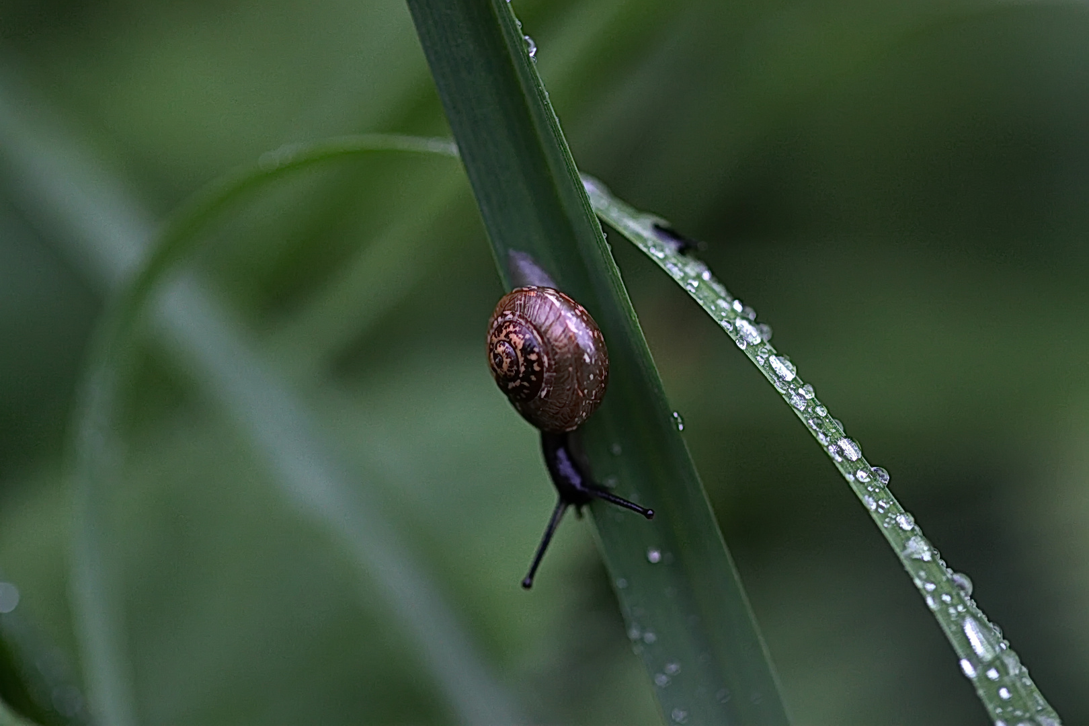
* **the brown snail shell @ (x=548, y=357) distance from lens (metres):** 0.103
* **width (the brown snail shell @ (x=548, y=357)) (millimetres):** 12
